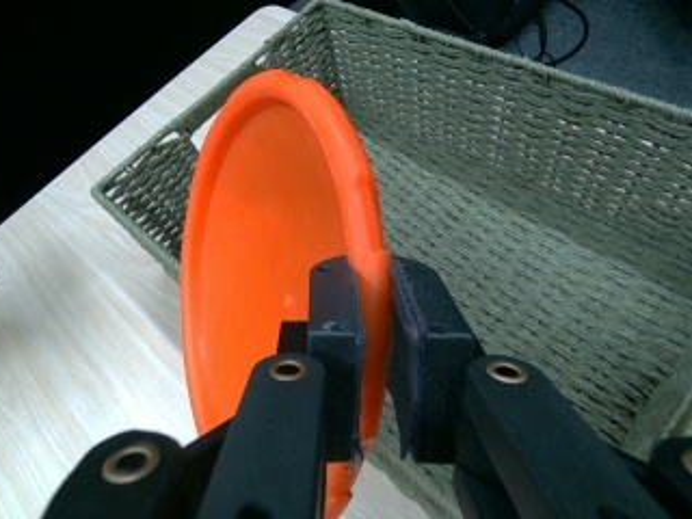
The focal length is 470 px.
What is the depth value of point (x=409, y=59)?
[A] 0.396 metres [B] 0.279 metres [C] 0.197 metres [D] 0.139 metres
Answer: [A]
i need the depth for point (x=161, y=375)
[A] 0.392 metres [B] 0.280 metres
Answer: [A]
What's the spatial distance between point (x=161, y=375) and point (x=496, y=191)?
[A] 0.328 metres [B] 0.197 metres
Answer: [A]
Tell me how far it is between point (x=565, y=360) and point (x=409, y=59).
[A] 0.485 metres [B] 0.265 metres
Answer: [B]
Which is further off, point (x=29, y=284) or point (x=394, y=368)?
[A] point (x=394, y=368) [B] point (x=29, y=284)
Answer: [B]
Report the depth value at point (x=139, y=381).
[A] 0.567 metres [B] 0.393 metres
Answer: [B]
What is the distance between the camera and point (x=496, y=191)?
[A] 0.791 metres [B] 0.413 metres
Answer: [B]
